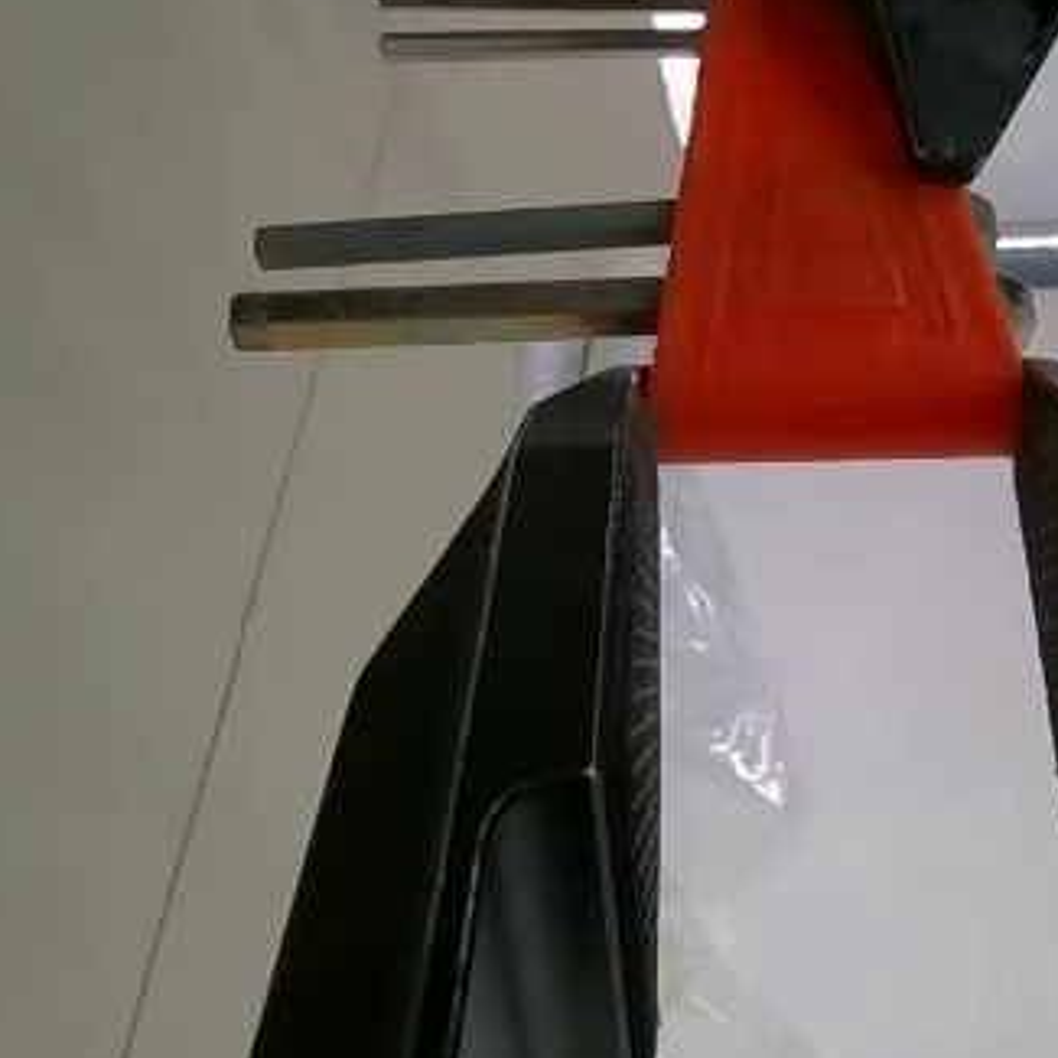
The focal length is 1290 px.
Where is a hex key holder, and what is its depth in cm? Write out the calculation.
Position in the image: (828, 252)
Edge pixels: (678, 195), (968, 195)
Apparent size = 968 − 678 = 290 px
True size ≈ 2.5 cm
Distance from the camera = focal length × true size / apparent size = 1290 × 2.5 / 290 = 11.1 cm
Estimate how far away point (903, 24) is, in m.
0.108
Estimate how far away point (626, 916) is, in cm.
6.7
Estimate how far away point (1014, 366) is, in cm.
9.8
